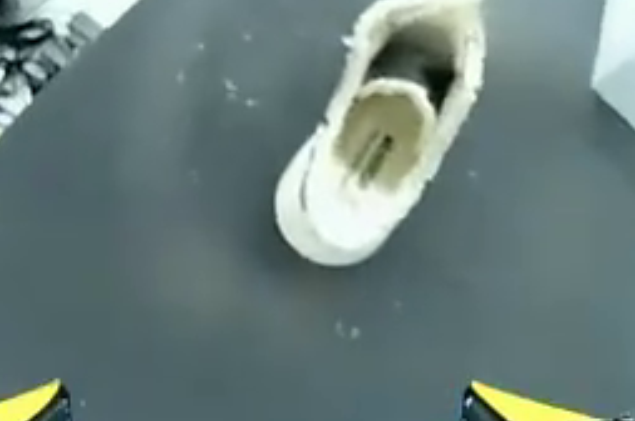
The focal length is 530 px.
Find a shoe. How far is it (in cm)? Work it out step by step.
Location: (400, 106)
Endpoints: (335, 93), (448, 147)
Span in pixels = sqrt((448 - 335)^2 + (147 - 93)^2) = 125 px
Real span: about 7.7 cm
Distance from the camera = focal length * real span / span in pixels = 530 * 7.7 / 125 = 32.6 cm
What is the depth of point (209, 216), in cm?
34.2
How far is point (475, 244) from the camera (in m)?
0.381
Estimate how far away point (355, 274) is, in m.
0.352
